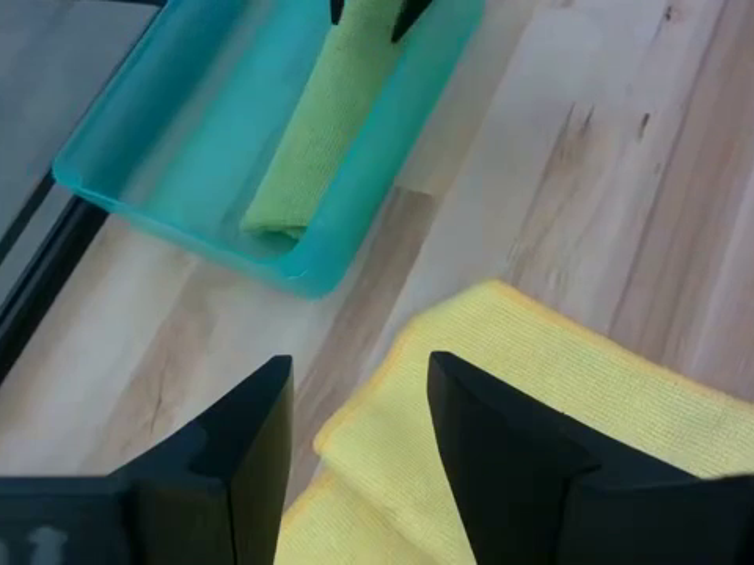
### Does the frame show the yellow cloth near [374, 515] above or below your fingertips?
Below

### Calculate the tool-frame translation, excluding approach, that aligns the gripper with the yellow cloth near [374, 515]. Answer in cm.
right: 1.9, then down: 12.1

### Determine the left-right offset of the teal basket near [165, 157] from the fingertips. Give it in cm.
left: 11.4

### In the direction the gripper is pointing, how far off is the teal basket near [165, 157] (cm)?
27.5

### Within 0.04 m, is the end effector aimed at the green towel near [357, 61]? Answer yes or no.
No

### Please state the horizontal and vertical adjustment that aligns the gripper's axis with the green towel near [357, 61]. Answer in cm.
right: 1.6, then up: 7.9

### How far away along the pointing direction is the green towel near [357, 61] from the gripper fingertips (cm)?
22.9

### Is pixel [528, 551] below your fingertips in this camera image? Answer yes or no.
Yes

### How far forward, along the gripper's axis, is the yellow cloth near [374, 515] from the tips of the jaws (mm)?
85

